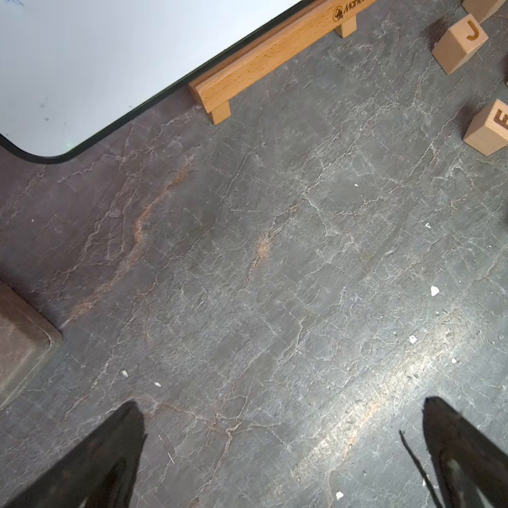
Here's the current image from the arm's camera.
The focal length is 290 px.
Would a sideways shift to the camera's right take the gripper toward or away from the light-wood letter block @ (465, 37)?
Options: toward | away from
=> toward
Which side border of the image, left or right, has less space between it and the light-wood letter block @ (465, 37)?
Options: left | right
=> right
